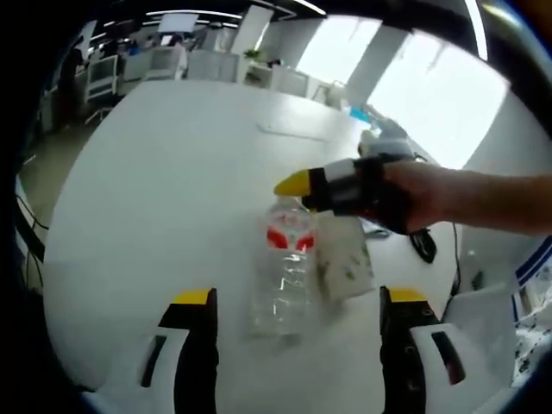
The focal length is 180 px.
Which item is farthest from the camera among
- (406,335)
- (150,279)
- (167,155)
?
(167,155)

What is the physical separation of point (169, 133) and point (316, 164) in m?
0.335

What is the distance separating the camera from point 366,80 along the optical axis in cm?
227.8

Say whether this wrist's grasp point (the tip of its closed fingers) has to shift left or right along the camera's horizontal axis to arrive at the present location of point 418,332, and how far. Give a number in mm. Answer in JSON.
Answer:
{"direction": "right", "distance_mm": 56}

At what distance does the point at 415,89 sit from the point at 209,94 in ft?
8.952

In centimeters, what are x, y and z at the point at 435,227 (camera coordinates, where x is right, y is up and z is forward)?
(50.5, -5.6, 50.7)

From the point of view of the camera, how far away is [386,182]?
0.596 feet

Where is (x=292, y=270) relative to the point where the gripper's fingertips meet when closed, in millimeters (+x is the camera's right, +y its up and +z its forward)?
(2, 1, 25)

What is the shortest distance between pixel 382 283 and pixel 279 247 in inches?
7.62

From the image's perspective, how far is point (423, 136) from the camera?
1.874m

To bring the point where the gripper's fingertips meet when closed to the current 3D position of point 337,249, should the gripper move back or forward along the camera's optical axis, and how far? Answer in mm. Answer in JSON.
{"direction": "forward", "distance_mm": 60}

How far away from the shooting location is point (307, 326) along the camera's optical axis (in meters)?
0.166

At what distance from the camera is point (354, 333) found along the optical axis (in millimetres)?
176

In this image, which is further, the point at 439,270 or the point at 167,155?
the point at 439,270

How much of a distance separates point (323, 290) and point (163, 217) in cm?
21.3

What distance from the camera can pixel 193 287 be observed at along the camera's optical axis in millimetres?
149

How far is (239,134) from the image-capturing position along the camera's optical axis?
375 millimetres

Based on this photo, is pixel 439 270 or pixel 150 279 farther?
pixel 439 270

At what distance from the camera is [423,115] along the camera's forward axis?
1778 mm

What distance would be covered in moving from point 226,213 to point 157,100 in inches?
19.79

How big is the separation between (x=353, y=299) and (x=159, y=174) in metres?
0.324

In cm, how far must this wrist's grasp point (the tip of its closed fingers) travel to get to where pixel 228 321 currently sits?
8.0

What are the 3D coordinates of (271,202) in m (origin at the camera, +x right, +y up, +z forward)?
(-0.033, 0.014, 0.271)

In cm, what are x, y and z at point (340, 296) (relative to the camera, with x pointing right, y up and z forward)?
(4.9, -8.8, 17.1)

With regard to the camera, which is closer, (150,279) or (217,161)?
(150,279)

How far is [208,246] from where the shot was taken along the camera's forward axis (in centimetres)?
18.6

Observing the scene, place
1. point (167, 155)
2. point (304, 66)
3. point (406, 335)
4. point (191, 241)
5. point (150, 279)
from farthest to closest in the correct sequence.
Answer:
point (304, 66) > point (167, 155) > point (191, 241) > point (150, 279) > point (406, 335)
